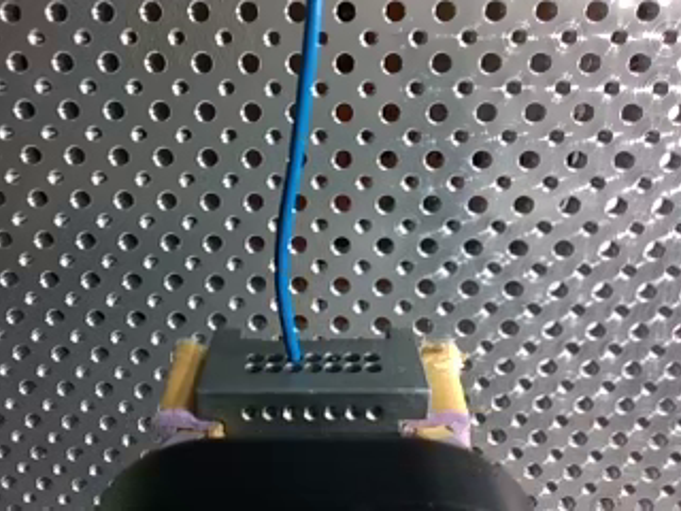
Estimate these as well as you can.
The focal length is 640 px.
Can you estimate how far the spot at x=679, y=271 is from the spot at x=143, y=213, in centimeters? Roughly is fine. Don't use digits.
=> Twenty-five centimetres.
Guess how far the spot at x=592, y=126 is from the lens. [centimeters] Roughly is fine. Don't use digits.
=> Twenty-eight centimetres.
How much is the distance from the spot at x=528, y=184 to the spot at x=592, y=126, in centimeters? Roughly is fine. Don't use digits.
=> Three centimetres.
